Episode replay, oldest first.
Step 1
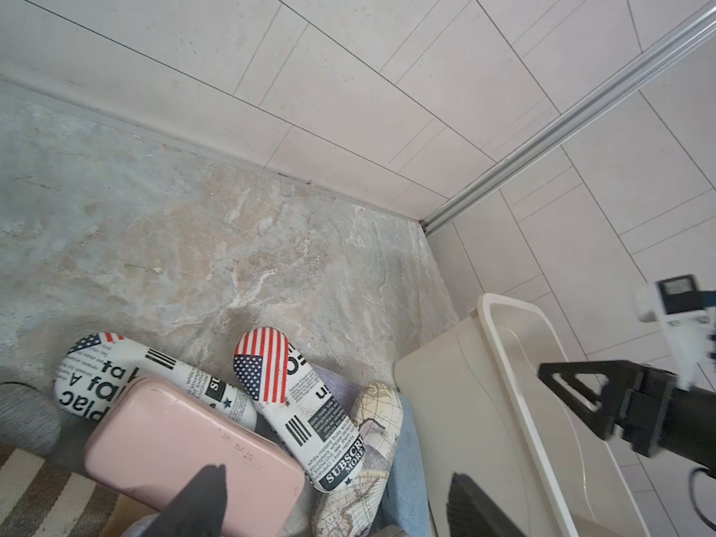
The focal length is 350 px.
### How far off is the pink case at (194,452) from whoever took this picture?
9.9 in

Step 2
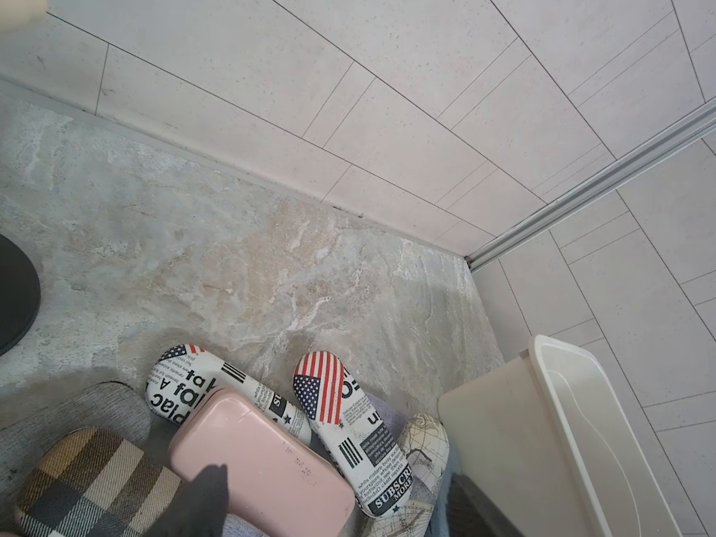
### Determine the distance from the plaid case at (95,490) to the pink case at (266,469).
4.6 in

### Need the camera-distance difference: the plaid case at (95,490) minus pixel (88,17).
-5.2 in

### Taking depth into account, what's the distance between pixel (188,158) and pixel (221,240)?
4.4 in

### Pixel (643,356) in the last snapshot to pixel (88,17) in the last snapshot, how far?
34.4 in

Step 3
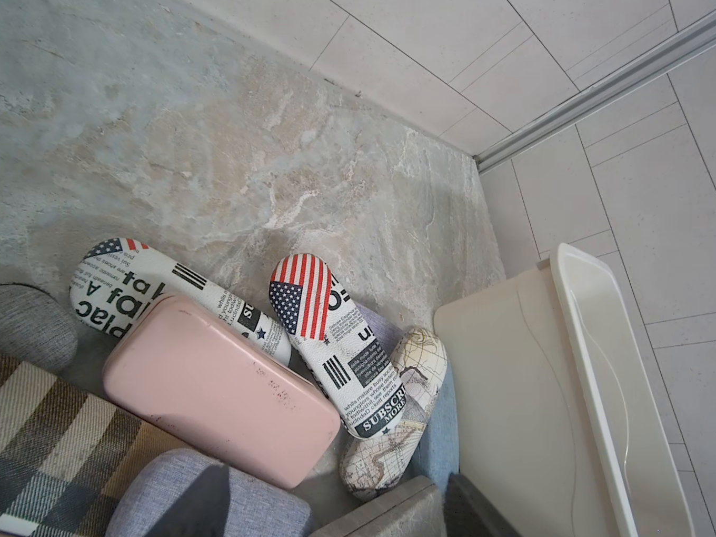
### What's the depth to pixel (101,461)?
6.8 in

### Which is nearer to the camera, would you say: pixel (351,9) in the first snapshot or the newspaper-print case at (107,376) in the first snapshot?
The newspaper-print case at (107,376) in the first snapshot

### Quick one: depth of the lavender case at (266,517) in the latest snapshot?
8.2 in

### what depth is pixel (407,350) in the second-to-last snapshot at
21.0 in

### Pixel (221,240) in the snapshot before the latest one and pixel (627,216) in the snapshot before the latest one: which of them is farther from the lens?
Pixel (627,216) in the snapshot before the latest one

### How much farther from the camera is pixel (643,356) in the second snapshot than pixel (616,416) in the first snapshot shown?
11.5 in

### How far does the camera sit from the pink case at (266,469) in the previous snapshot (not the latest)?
10.9 in

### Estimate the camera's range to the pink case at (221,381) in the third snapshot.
8.7 in

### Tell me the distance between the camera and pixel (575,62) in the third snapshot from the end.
22.8 in

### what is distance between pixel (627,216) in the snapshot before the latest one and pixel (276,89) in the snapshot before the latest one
25.4 in

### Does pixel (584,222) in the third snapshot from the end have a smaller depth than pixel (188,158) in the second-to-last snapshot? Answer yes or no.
No

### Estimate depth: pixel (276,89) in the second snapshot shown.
16.8 in

